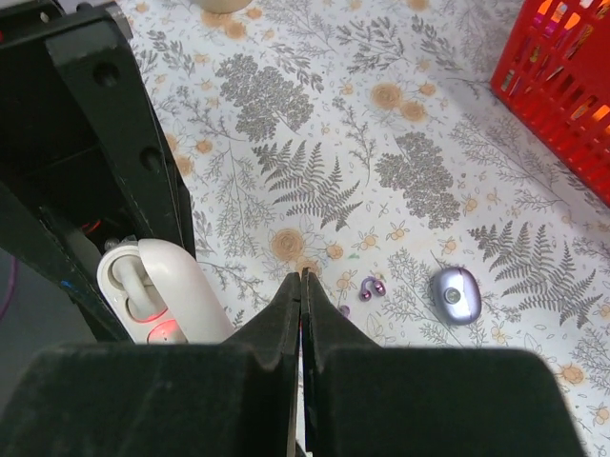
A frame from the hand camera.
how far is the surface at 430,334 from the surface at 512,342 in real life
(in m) about 0.088 m
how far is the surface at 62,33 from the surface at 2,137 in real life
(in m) about 0.044 m
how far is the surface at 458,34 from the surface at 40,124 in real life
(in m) about 0.541 m
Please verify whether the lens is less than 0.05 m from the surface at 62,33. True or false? false
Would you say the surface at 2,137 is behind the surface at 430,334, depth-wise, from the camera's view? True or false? false
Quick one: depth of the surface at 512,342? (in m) about 0.406 m
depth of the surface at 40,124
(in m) about 0.131 m
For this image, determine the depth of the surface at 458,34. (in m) about 0.511 m
